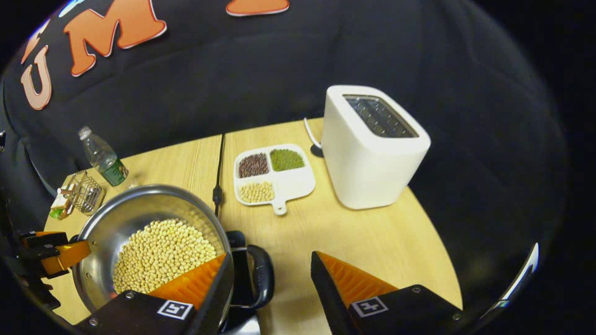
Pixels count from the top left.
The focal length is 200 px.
Need depth of the spot at (298, 77) from the camera. (Unit: inches) Answer in a sentence. That's 24.1 inches.
Need depth of the spot at (302, 41) from the camera. (Unit: inches) Answer in a sentence. That's 20.2 inches.
Need depth of the spot at (363, 71) from the camera. (Unit: inches) Answer in a sentence. That's 24.9 inches.
Need depth of the spot at (306, 85) from the camera. (Unit: inches) Answer in a sentence. That's 25.1 inches.
Need depth of the spot at (279, 110) from the camera. (Unit: inches) Answer in a sentence. That's 27.0 inches.
Need depth of the spot at (274, 121) from the camera. (Unit: inches) Answer in a sentence. That's 28.3 inches.
